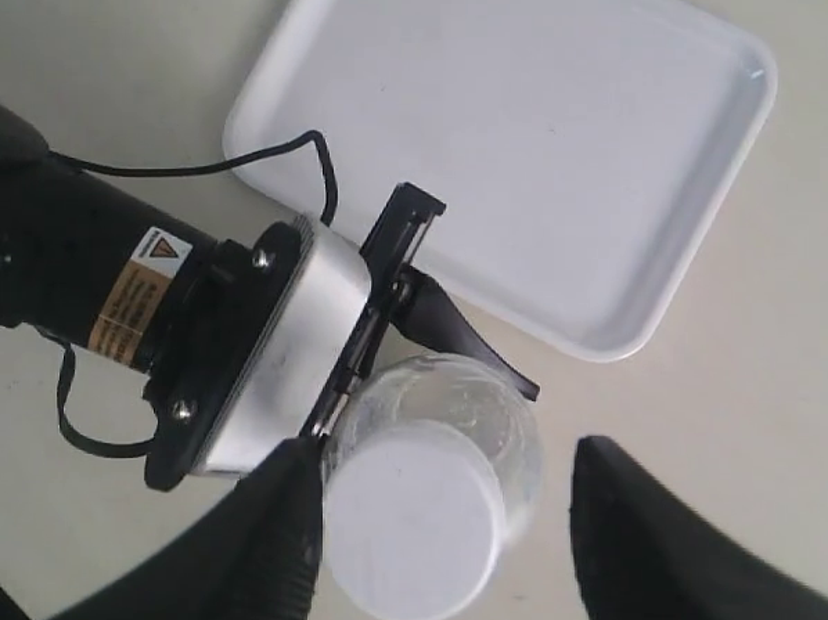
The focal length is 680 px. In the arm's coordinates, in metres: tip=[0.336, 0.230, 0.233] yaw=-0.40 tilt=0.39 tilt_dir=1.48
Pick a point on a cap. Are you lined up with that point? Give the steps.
Cap: pixel (411, 519)
Where the gripper would land: (460, 461)
Error right in the picture ≈ -0.010 m
Error up in the picture ≈ -0.013 m
Picture right, in the arm's axes = (cos(yaw), sin(yaw)) = (cos(-0.40), sin(-0.40)) = (0.921, -0.389)
Picture up, in the arm's axes = (-sin(yaw), cos(yaw)) = (0.389, 0.921)
Move = error right × picture right + error up × picture up = -0.010 × (0.921, -0.389) + (-0.013) × (0.389, 0.921) = (-0.014, -0.008) m
Target = tip + move = (0.336, 0.230) + (-0.014, -0.008) = (0.322, 0.222) m
Distance to move = √((-0.014)² + (-0.008)²) = 0.016 m
Lined up (within 0.02 m)? 0.016 < 0.02, so yes
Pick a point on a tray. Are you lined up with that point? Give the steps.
Tray: pixel (513, 147)
Where the gripper would land: (460, 461)
Error right in the picture ≈ 0.009 m
Error up in the picture ≈ 0.122 m
Picture right, in the arm's axes = (cos(yaw), sin(yaw)) = (cos(-0.40), sin(-0.40)) = (0.921, -0.389)
Picture up, in the arm's axes = (-sin(yaw), cos(yaw)) = (0.389, 0.921)
Move = error right × picture right + error up × picture up = 0.009 × (0.921, -0.389) + 0.122 × (0.389, 0.921) = (0.056, 0.109) m
Target = tip + move = (0.336, 0.230) + (0.056, 0.109) = (0.392, 0.339) m
Distance to move = √(0.056² + 0.109²) = 0.123 m
Lined up (within 0.02 m)? 0.123 ≥ 0.02, so no
